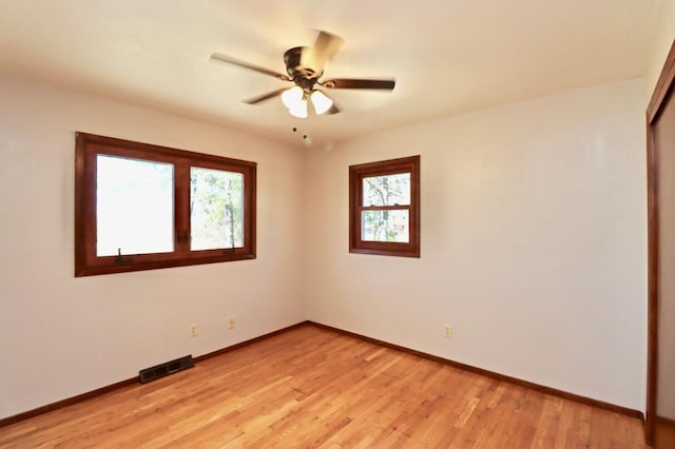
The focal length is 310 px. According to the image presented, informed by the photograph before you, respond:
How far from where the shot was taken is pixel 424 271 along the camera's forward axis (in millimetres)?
3295

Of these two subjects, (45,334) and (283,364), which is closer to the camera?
(45,334)

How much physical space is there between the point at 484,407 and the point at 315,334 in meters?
2.13

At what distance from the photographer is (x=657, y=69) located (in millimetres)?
1782

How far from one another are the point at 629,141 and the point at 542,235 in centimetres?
87

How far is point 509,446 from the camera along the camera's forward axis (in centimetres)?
197

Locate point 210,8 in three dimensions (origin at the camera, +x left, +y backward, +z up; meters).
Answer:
(0.63, -1.55, 1.07)

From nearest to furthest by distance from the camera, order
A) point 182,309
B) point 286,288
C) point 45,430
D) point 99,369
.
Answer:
point 45,430 < point 99,369 < point 182,309 < point 286,288

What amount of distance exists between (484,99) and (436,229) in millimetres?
1261

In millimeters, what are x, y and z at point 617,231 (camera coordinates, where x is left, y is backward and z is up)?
(-2069, -2316, -51)

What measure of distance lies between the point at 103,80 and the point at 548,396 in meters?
4.22

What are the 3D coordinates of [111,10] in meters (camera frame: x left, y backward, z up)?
(1.12, -1.55, 1.06)

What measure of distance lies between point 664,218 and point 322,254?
3.27 meters

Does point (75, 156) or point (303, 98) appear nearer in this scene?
point (303, 98)

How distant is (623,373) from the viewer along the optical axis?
90.7 inches

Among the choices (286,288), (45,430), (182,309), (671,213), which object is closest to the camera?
(671,213)

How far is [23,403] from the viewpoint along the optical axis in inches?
88.0

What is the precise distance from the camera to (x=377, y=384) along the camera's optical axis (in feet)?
9.03

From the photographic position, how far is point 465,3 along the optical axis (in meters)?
1.50

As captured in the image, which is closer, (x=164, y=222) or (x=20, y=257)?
(x=20, y=257)

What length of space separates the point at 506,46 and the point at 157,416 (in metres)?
3.40

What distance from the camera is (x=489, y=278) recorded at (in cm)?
288

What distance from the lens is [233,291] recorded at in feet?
11.6
